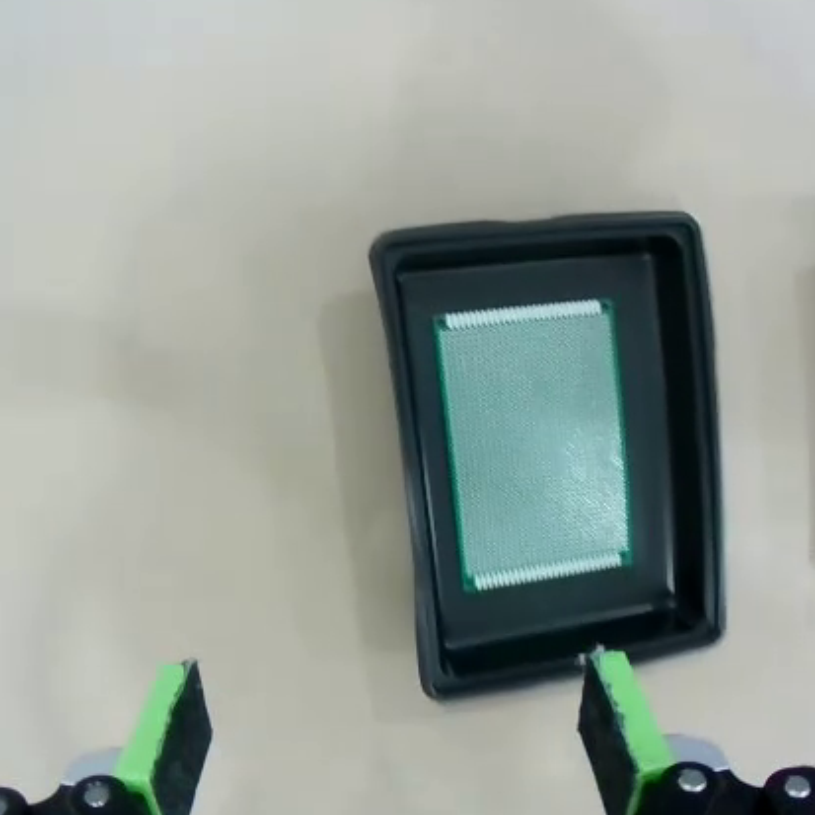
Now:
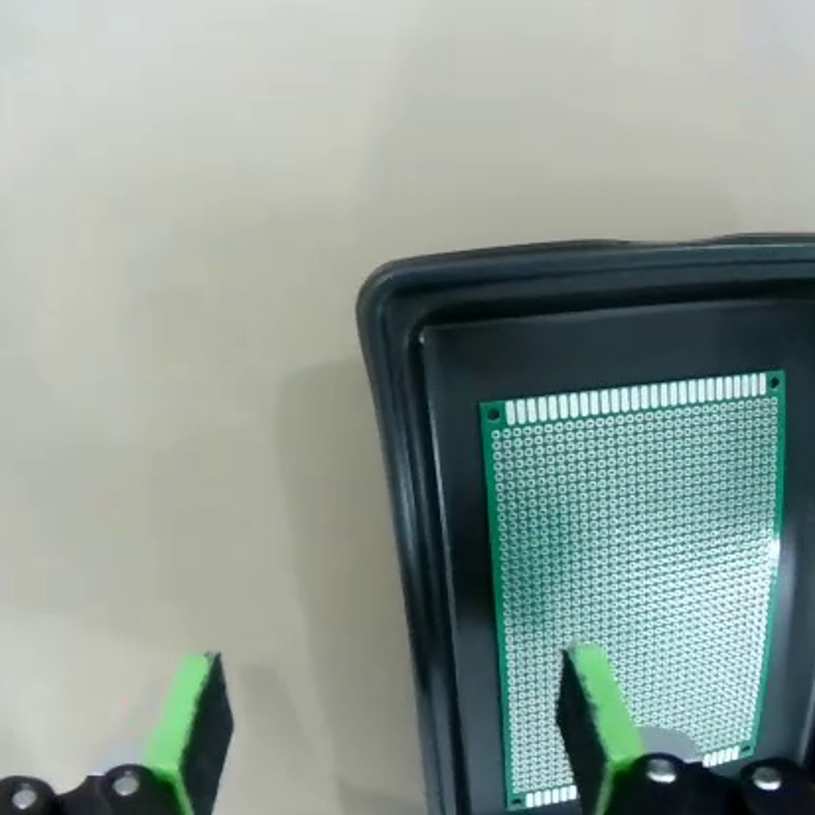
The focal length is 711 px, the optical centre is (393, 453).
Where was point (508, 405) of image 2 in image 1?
[447, 316]
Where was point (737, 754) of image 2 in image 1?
[620, 563]
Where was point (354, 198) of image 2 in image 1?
[363, 207]
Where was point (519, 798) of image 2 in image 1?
[470, 579]
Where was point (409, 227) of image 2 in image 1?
[393, 223]
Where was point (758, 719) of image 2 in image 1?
[630, 534]
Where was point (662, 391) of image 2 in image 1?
[537, 310]
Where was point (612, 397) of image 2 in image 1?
[509, 313]
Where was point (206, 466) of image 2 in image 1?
[278, 354]
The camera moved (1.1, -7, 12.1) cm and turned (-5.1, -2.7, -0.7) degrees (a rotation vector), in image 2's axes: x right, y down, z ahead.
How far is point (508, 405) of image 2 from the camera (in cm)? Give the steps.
Match in image 1: (447, 316)
Lens distortion: small
Without the rotation = (447, 316) rotated by (5.1, 2.7, 0.7) degrees = (485, 249)
Parallax in y = 249 - 405 = -156 px
Pixels from centre = 249 - 453 = -204 px
Depth = (focal length × move down - pixels from centre × move ahead) / parallax = (711 × (-7) - (-204) × 12.1) / (-156) = (-4977 - (-2468.4)) / (-156) = -2508.6 / (-156) = 16.1 cm
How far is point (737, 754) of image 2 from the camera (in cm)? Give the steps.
Match in image 1: (620, 563)
Lens distortion: too large to triangulate
Depth by eye ≈ 19.2 cm
